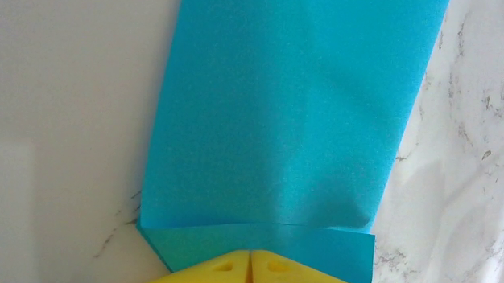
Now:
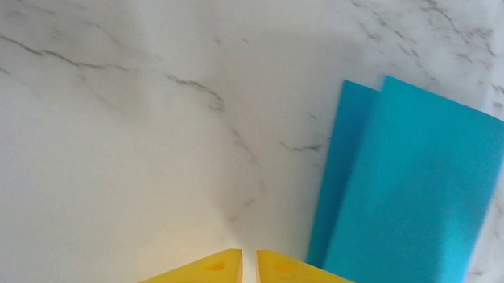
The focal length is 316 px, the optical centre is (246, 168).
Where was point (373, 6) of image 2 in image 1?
out of view
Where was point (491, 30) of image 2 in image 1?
out of view
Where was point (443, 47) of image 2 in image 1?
out of view
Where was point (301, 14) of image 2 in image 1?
out of view
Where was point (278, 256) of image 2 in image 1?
on the gripper
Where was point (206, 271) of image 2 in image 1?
on the gripper
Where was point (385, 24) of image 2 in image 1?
out of view
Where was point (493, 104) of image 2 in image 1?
out of view
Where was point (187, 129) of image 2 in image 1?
out of view
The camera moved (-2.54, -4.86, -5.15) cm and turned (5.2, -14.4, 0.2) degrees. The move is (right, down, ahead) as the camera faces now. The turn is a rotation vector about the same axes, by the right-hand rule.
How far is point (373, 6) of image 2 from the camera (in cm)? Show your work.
Match in image 1: out of view, so can't triangulate
Estimated depth ≈ 10.9 cm
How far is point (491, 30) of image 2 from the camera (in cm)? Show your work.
Match in image 1: out of view, so can't triangulate
Estimated depth ≈ 13.5 cm
